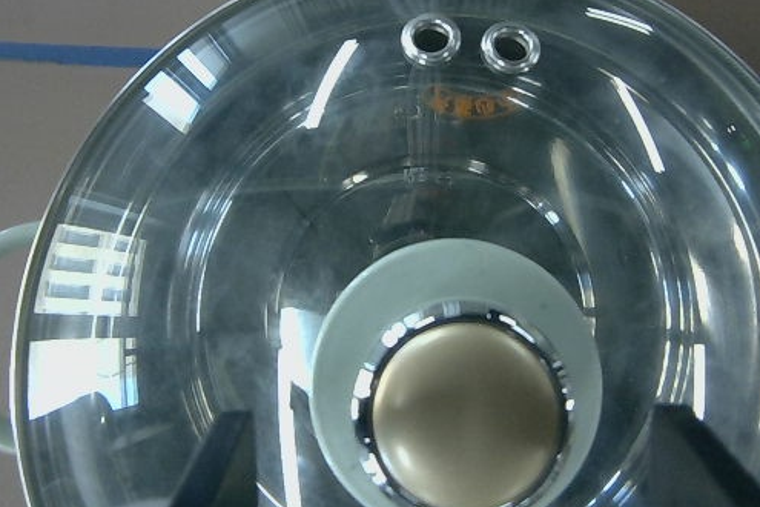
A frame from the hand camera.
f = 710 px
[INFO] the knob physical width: 3.9 cm
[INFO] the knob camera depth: 14.0 cm
